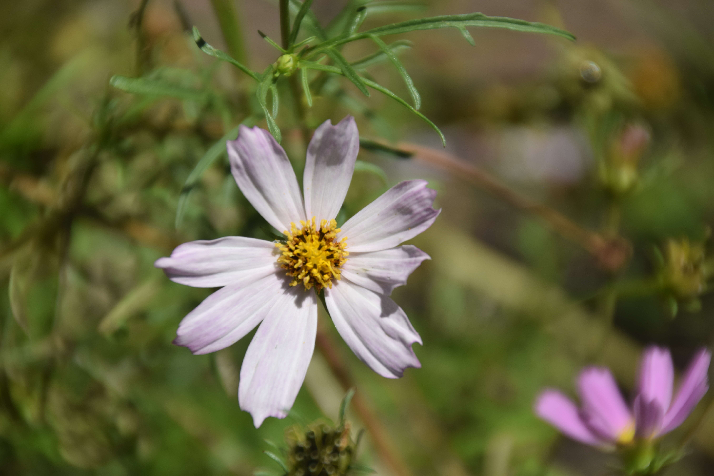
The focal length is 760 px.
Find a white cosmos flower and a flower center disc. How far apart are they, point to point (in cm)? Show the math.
White cosmos flower: pixel (308, 266), depth ≈ 16.2 cm
Flower center disc: pixel (313, 254), depth ≈ 16.1 cm
Gap across the image ≈ 0.3 cm
Depth gap = 16.2 - 16.1 = 0.1 cm
Distance = √(gap across the image² + depth gap²) = √(0.3² + 0.1²) = 0.3 cm
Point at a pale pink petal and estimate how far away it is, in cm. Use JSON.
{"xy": [279, 356], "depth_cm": 15.6}
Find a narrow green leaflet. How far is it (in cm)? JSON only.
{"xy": [446, 23], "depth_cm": 14.8}
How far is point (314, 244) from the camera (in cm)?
16.6
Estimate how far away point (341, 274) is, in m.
0.167
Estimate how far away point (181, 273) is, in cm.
14.8
